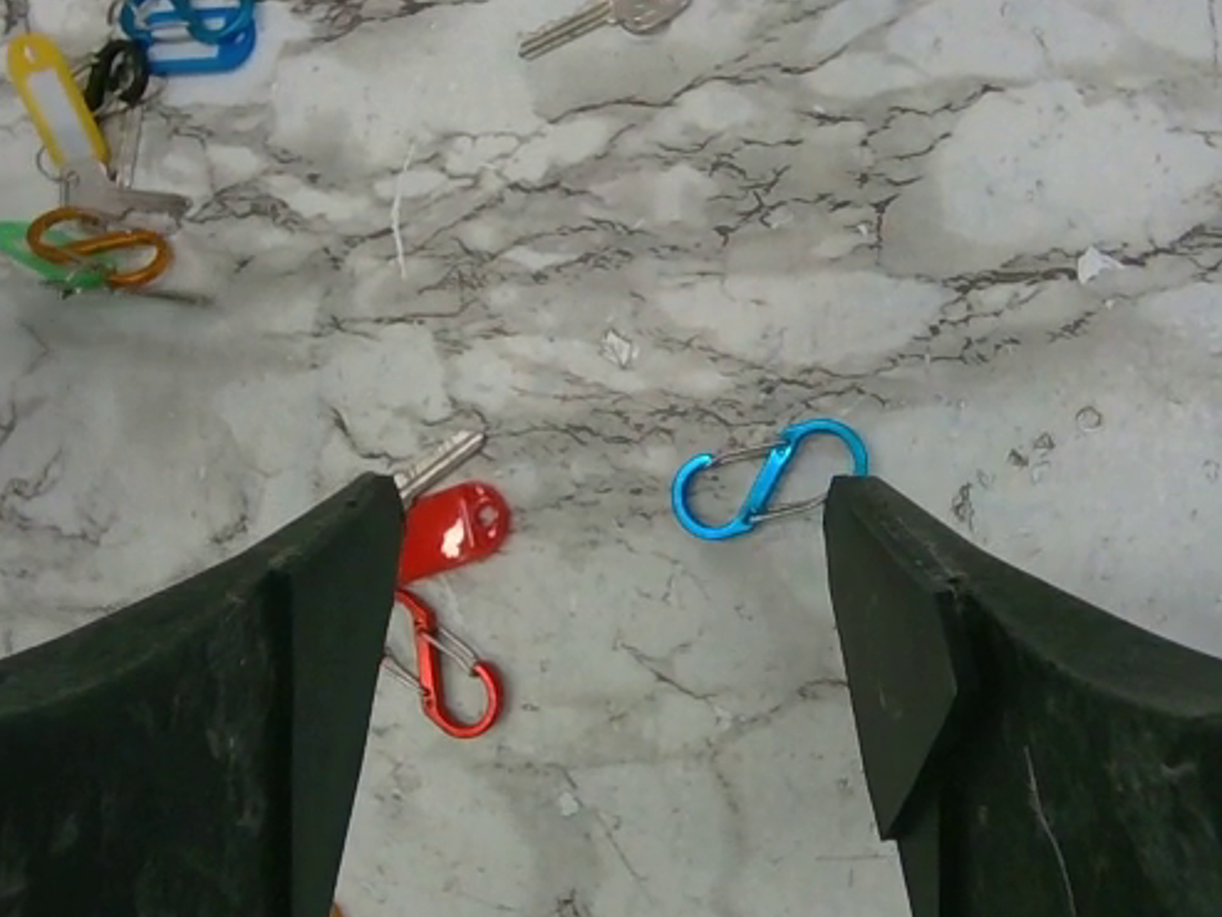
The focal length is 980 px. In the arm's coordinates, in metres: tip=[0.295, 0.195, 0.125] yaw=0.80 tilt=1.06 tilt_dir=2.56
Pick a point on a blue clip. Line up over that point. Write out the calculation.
Blue clip: pixel (754, 511)
Going straight down, the gripper lands at: (753, 504)
Error right in the image: about 0.000 m
Error up in the image: about -0.001 m
Image right, in the arm's axes = (cos(yaw), sin(yaw)) = (cos(0.80), sin(0.80)) = (0.697, 0.717)
Image up, in the arm's axes = (-sin(yaw), cos(yaw)) = (-0.717, 0.697)
Move = error right * image right + error up * image up = 0.000 * (0.697, 0.717) + (-0.001) * (-0.717, 0.697) = (0.001, -0.001) m
Target = tip + move = (0.295, 0.195) + (0.001, -0.001) = (0.296, 0.194) m
Length of the move = sqrt(0.001^2 + (-0.001)^2) = 0.001 m
Lined up before the move (within 0.02 m)? 0.001 < 0.02, so yes
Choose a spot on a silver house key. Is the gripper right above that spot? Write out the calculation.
Silver house key: pixel (643, 11)
Going straight down, the gripper lands at: (753, 504)
Error right in the image: about -0.029 m
Error up in the image: about 0.139 m
Image right, in the arm's axes = (cos(yaw), sin(yaw)) = (cos(0.80), sin(0.80)) = (0.697, 0.717)
Image up, in the arm's axes = (-sin(yaw), cos(yaw)) = (-0.717, 0.697)
Move = error right * image right + error up * image up = -0.029 * (0.697, 0.717) + 0.139 * (-0.717, 0.697) = (-0.120, 0.076) m
Target = tip + move = (0.295, 0.195) + (-0.120, 0.076) = (0.175, 0.271) m
Length of the move = sqrt((-0.120)^2 + 0.076^2) = 0.142 m
Lined up (within 0.02 m)? 0.142 >= 0.02, so no
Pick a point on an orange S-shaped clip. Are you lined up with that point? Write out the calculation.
Orange S-shaped clip: pixel (435, 643)
Going straight down, the gripper lands at: (753, 504)
Error right in the image: about -0.090 m
Error up in the image: about -0.037 m
Image right, in the arm's axes = (cos(yaw), sin(yaw)) = (cos(0.80), sin(0.80)) = (0.697, 0.717)
Image up, in the arm's axes = (-sin(yaw), cos(yaw)) = (-0.717, 0.697)
Move = error right * image right + error up * image up = -0.090 * (0.697, 0.717) + (-0.037) * (-0.717, 0.697) = (-0.036, -0.090) m
Target = tip + move = (0.295, 0.195) + (-0.036, -0.090) = (0.259, 0.105) m
Length of the move = sqrt((-0.036)^2 + (-0.090)^2) = 0.097 m
Lined up (within 0.02 m)? 0.097 >= 0.02, so no
